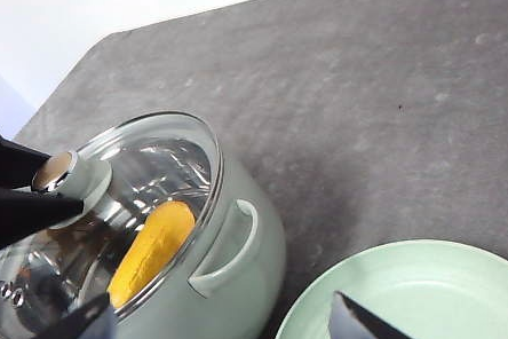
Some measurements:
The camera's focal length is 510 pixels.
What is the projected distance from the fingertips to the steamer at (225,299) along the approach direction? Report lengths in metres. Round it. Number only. 0.21
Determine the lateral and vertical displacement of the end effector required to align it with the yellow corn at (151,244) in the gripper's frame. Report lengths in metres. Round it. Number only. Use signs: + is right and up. (-0.06, -0.12)
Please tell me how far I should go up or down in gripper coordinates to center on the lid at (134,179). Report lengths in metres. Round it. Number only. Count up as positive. -0.09
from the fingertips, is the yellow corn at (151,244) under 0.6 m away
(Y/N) Y
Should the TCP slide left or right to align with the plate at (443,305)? right
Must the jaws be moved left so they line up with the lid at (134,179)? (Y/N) Y
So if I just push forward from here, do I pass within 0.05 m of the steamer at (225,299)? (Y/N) N
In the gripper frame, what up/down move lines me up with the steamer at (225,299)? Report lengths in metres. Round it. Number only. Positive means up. -0.13
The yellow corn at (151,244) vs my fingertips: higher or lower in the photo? higher
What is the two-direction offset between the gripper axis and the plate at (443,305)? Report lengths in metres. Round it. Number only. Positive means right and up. (0.16, -0.13)
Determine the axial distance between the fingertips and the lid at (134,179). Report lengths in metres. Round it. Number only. 0.37
